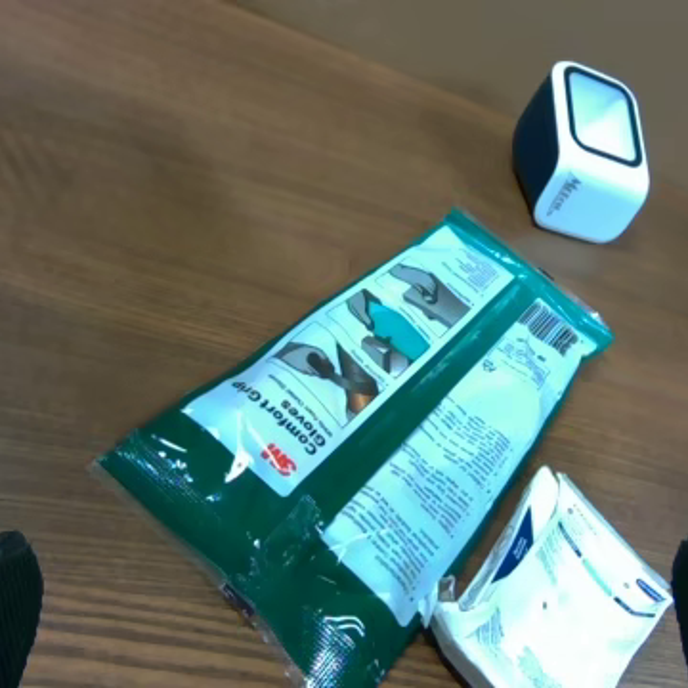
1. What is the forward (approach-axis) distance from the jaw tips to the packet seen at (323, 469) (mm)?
147
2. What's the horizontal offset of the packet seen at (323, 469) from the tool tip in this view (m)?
left: 0.015
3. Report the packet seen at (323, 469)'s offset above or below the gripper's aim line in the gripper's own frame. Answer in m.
down: 0.094
